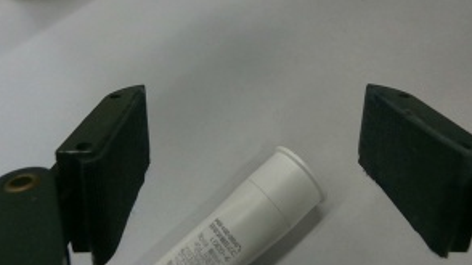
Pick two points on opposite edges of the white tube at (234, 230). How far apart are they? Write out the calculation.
Physical span ≈ 2.0 cm
Edges: (216, 210), (257, 255)
Span in pixels = sqrt((257 - 216)^2 + (255 - 210)^2) = 61 px
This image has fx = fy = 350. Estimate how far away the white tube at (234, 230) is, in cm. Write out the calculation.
Depth = focal length * physical span / span in pixels = 350 * 2.0 / 61 = 11.5 cm
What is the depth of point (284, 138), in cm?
15.9
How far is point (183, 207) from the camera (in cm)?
14.5
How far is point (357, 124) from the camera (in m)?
0.16
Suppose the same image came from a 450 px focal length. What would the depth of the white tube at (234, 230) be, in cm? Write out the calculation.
Depth = focal length * physical span / span in pixels = 450 * 2.0 / 61 = 14.8 cm
